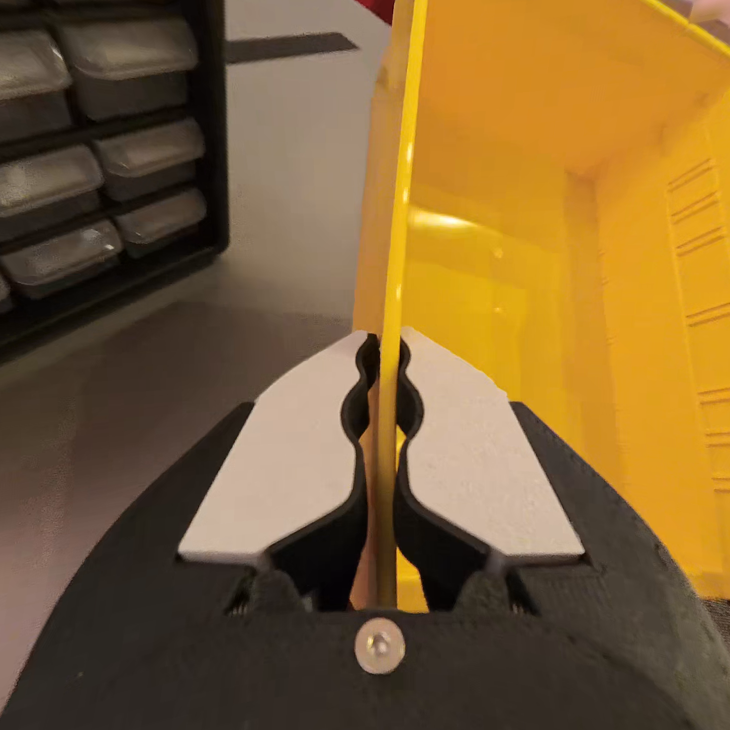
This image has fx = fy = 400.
- farther-by the surface at [346, 32] vs the surface at [496, 440]: 51.6 cm
- Distance (the surface at [530, 342], the surface at [714, 42]): 19.0 cm
- how much farther the surface at [612, 212] is than the surface at [530, 342]: 3.7 cm
- lens-to-surface at [714, 42] distance: 21.5 cm
